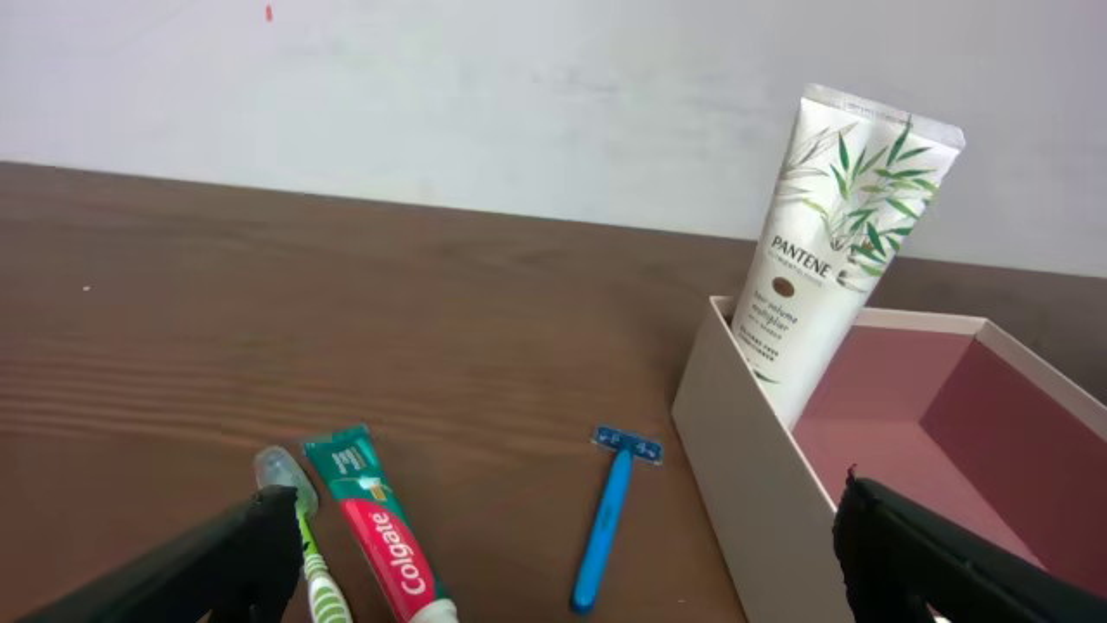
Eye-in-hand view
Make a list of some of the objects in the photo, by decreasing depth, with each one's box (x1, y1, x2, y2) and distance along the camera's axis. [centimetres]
1. white box: [673, 298, 1107, 623], 36.3 cm
2. blue razor: [571, 426, 662, 614], 33.2 cm
3. Colgate toothpaste tube: [304, 426, 458, 623], 28.2 cm
4. green white toothbrush: [254, 446, 353, 623], 26.1 cm
5. white Pantene tube: [732, 85, 963, 429], 23.5 cm

